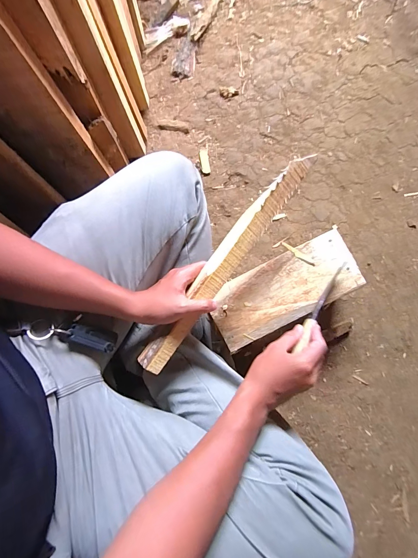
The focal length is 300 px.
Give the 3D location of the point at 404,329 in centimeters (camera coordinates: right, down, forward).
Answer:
(42.6, 10.9, 64.8)

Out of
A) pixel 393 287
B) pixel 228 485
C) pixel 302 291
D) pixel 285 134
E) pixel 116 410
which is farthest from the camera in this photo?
pixel 285 134

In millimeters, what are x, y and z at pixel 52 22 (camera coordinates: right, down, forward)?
(-213, -349, 405)

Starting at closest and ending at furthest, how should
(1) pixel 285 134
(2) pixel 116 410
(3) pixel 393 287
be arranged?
(2) pixel 116 410, (3) pixel 393 287, (1) pixel 285 134

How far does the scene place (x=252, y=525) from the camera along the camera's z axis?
1.149 feet

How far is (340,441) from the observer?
0.60 metres

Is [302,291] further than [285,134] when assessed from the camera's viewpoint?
No

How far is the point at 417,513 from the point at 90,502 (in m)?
0.62

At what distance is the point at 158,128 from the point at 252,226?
0.47 metres

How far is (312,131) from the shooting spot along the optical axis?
73.0 cm

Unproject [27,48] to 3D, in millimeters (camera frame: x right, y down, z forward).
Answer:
(-247, -313, 405)

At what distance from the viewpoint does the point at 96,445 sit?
0.38 metres

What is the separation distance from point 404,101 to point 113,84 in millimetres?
695

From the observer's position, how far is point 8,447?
0.908 feet

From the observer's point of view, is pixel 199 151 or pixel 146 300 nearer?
pixel 146 300

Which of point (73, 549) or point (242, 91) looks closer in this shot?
point (73, 549)

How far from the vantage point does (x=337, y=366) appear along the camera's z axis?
0.64 m

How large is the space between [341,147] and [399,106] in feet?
0.62

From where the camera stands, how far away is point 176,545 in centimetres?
28.9

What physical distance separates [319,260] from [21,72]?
1.785 feet

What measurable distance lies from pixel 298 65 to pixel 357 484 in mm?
975

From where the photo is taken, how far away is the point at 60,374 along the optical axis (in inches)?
15.45

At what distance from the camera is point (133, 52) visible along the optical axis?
30.45 inches
